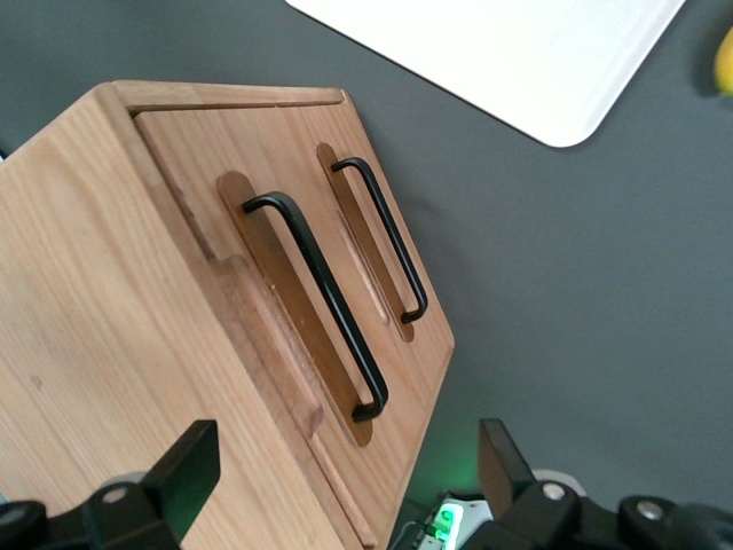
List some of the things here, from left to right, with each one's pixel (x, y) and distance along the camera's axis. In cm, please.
- wooden cabinet: [141, 300], 24.9 cm
- white tray: [552, 70], 42.9 cm

